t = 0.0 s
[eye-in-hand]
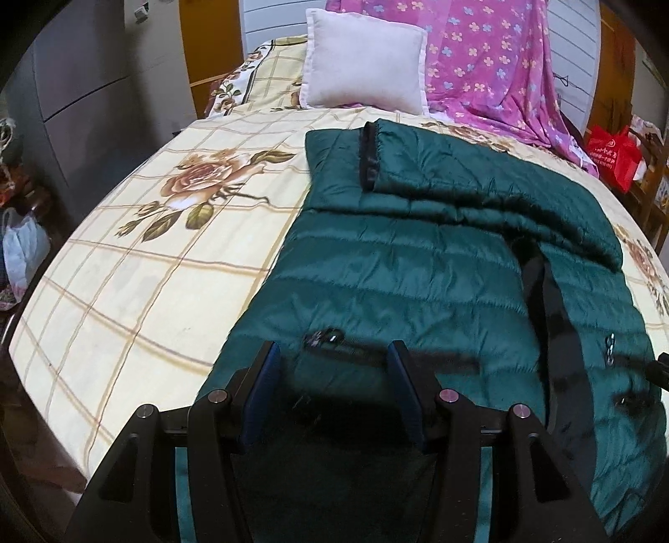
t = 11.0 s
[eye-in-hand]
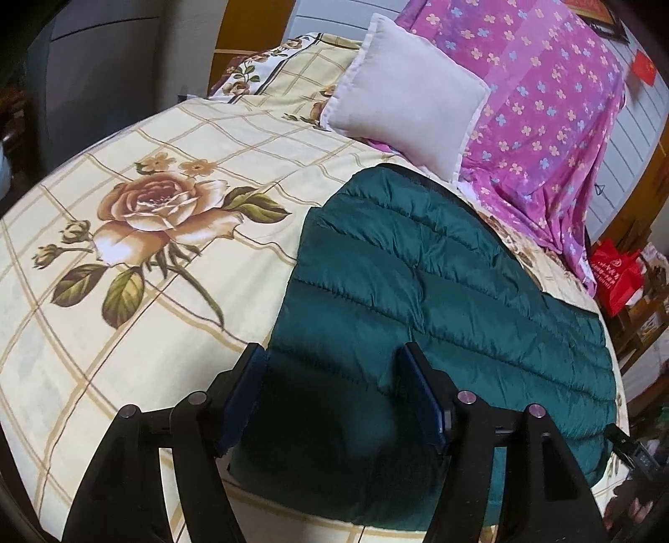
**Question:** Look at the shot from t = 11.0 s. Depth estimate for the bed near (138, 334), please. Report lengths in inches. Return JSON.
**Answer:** {"value_in": 5.8}

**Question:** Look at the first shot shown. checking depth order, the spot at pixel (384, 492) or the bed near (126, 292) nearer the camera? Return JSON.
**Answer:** {"value": "spot at pixel (384, 492)"}

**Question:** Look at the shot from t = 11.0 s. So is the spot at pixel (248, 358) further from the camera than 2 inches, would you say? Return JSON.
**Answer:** {"value": true}

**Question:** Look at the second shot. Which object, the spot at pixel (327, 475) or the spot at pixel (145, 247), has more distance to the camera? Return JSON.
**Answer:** {"value": "spot at pixel (145, 247)"}

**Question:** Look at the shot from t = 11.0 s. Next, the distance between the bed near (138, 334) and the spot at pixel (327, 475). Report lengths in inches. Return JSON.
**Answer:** {"value_in": 6.3}

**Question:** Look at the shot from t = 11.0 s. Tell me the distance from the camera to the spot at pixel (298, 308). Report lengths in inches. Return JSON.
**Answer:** {"value_in": 5.1}

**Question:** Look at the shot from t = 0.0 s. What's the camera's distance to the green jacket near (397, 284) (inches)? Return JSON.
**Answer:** {"value_in": 6.9}

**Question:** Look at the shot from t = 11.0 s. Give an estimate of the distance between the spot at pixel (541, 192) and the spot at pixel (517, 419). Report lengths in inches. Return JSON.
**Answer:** {"value_in": 40.7}

